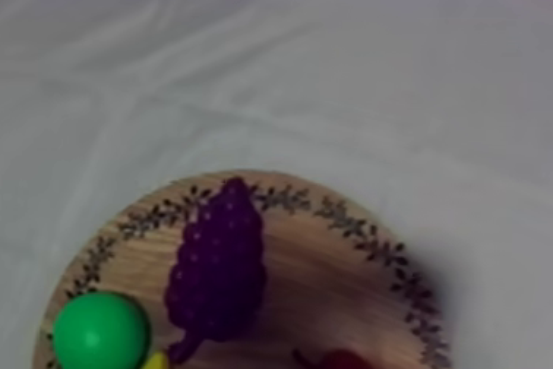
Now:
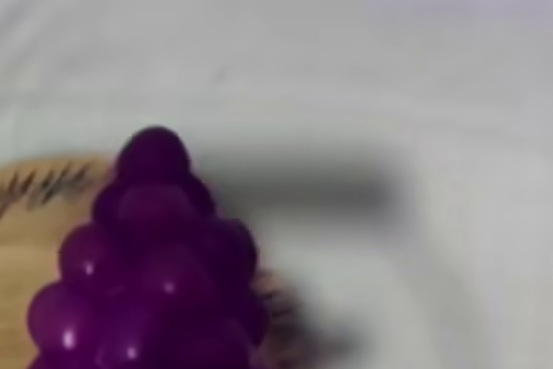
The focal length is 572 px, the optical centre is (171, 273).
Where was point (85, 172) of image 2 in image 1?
[295, 194]
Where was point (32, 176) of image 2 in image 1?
[248, 186]
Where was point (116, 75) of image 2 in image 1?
[332, 123]
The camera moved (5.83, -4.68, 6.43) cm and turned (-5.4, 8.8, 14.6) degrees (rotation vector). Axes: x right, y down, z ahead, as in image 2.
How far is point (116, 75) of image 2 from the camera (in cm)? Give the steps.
Same point in image 1: (332, 123)
Lens distortion: too large to triangulate
Estimated depth ≈ 35.1 cm
